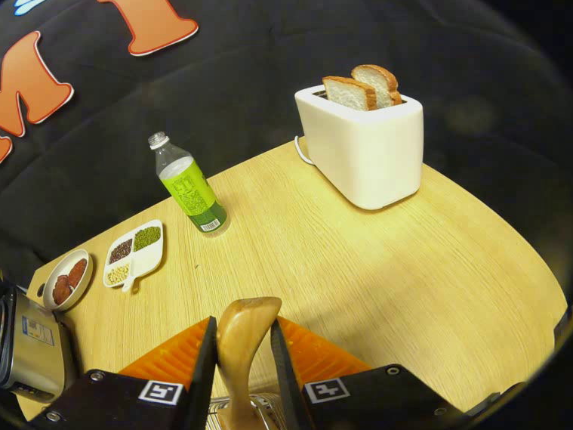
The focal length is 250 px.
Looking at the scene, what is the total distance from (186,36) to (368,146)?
47.3 centimetres

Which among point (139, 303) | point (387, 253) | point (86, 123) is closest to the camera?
point (387, 253)

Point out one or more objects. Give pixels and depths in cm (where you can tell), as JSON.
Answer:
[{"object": "wire chopstick holder", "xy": [280, 428]}, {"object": "table", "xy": [397, 277], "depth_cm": 25.5}, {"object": "small plate", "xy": [67, 281], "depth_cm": 39.6}, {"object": "wooden spoon", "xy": [242, 338], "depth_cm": 11.0}, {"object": "open cooker", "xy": [24, 349]}, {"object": "green bottle", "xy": [193, 194], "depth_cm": 34.5}]

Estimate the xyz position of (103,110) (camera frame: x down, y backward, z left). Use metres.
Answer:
(-0.284, -0.393, 0.409)

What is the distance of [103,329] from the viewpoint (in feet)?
0.958

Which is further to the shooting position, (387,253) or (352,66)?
(352,66)

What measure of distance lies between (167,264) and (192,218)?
0.358 ft

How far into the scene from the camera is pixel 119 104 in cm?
40.2

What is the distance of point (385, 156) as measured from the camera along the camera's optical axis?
26.1 cm

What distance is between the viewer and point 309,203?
397mm

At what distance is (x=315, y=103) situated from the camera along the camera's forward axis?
0.298 metres

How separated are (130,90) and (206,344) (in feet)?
1.888

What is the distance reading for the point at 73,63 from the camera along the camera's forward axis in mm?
271

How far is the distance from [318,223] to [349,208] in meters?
0.056

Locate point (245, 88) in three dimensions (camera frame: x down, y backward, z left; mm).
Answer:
(-339, -496, 82)

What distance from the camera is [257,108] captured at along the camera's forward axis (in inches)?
21.21

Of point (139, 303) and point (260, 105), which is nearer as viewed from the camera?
point (139, 303)

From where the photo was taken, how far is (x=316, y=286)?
11.02 inches
